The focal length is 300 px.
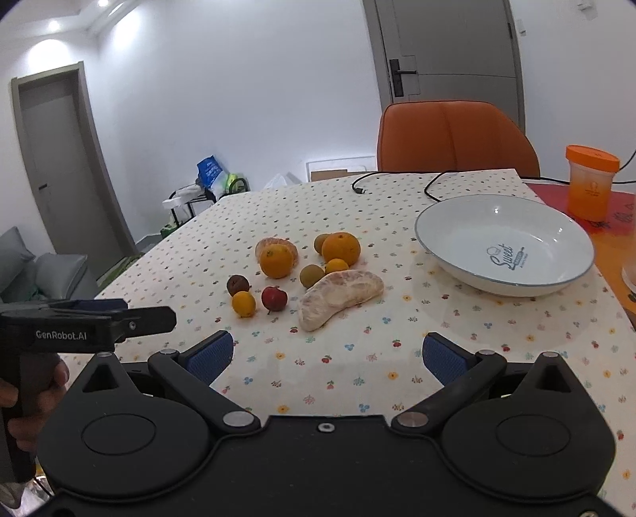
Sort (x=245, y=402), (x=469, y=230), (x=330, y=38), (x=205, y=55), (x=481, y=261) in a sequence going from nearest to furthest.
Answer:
(x=245, y=402) < (x=481, y=261) < (x=469, y=230) < (x=330, y=38) < (x=205, y=55)

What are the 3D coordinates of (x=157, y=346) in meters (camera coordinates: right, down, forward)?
(-0.177, 0.087, 0.267)

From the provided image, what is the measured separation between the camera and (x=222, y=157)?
199.3cm

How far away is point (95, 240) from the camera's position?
2136 millimetres

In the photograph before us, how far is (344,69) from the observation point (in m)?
1.505

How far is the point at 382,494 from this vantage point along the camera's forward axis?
0.121 ft

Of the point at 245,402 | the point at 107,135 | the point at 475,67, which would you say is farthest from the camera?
the point at 107,135

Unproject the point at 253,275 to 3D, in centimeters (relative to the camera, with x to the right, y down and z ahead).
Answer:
(-9.0, 1.6, 35.6)

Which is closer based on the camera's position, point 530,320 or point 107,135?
point 530,320

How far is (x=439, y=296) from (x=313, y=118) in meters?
1.741

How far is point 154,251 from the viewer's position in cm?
49.5

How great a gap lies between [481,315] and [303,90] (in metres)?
1.813

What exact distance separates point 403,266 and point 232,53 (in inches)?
78.84

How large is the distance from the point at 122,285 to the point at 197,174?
198.6cm

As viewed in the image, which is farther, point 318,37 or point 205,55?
point 205,55

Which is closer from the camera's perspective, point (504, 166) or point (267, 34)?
point (504, 166)

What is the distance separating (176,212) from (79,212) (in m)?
1.016

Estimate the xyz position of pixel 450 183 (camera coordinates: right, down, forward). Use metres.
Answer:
(0.237, -0.151, 0.518)

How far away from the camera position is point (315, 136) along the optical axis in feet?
5.841

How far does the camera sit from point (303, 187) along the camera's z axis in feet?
2.104

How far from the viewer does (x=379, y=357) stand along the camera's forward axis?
0.219 meters

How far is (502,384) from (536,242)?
0.302 metres

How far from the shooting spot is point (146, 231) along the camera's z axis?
8.442 feet
